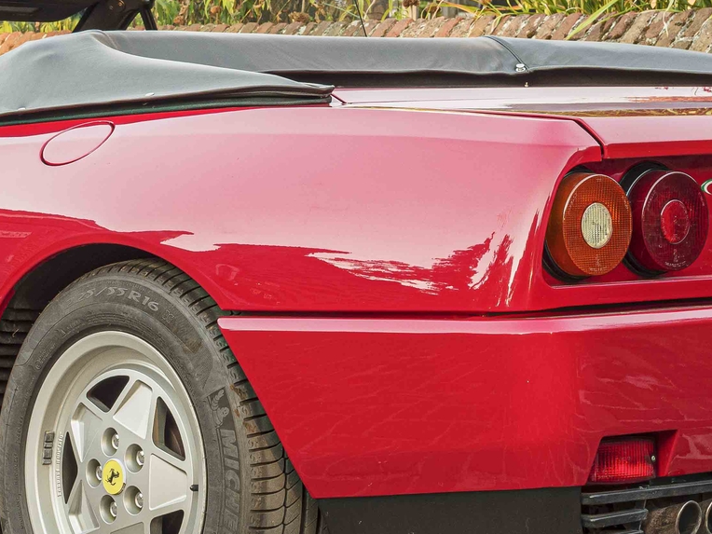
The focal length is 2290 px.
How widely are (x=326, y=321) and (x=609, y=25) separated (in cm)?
423

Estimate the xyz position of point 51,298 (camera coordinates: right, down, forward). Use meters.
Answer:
(-0.57, 0.06, 4.25)

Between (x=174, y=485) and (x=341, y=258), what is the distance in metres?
0.58

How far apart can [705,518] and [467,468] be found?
0.40 meters

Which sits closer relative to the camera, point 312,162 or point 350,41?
point 312,162

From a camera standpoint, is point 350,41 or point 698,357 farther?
point 350,41

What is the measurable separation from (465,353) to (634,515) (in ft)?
1.26

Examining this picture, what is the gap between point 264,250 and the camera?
12.5 ft

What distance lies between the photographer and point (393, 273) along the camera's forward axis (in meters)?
3.66

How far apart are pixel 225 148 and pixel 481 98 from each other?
55 cm

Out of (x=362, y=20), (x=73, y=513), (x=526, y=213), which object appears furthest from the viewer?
(x=362, y=20)

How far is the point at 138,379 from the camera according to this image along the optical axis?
4.07 m

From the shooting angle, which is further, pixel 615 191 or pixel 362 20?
pixel 362 20

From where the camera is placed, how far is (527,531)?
365 cm

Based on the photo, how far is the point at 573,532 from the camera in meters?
3.63

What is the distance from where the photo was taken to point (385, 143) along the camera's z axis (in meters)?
3.74

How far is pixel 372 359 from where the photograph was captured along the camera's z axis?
3671mm

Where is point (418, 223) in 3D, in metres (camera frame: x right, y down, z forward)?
(0.10, -0.07, 3.65)

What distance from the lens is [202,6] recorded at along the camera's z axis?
1085 cm

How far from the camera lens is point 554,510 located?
3.62m

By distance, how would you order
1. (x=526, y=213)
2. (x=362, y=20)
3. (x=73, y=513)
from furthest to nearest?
(x=362, y=20) > (x=73, y=513) > (x=526, y=213)

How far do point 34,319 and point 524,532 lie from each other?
3.63 ft

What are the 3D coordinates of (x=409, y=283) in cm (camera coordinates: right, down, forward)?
(8, 3, 364)
